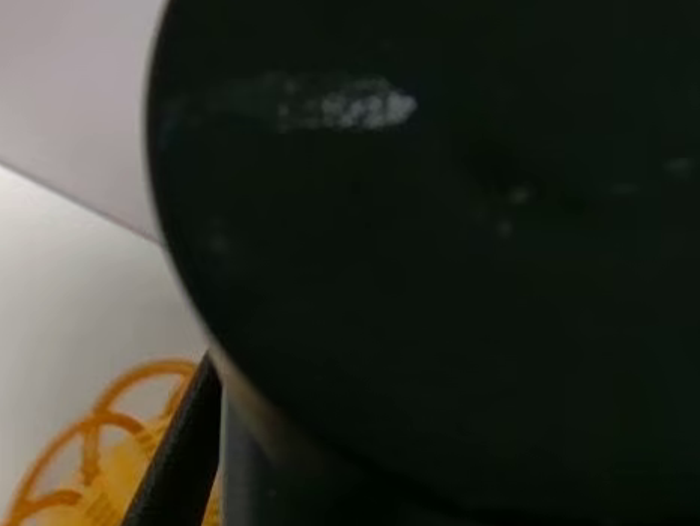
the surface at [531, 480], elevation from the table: 26 cm
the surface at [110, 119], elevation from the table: 5 cm
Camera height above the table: 30 cm
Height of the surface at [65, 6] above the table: 9 cm
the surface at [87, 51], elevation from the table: 8 cm
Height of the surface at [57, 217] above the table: 0 cm
